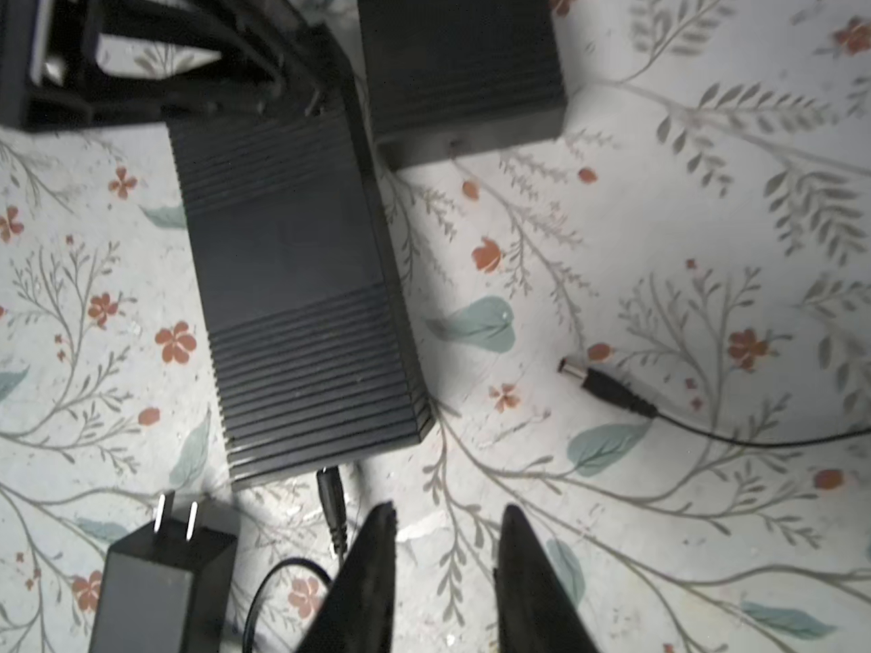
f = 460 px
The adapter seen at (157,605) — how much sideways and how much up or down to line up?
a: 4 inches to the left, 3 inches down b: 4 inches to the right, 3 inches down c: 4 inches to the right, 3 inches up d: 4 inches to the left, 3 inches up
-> a
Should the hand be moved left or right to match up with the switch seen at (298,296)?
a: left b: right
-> a
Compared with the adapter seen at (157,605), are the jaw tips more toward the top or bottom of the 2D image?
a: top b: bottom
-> a
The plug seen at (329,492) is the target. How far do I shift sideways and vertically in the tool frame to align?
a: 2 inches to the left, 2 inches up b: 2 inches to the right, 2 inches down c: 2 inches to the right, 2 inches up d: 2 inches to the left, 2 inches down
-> d
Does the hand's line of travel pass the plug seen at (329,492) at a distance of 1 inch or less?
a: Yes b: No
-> b
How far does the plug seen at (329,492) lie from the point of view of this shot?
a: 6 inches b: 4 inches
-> a
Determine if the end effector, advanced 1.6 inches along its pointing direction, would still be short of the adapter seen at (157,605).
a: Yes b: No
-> b
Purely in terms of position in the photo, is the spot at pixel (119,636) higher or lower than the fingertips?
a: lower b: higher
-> a
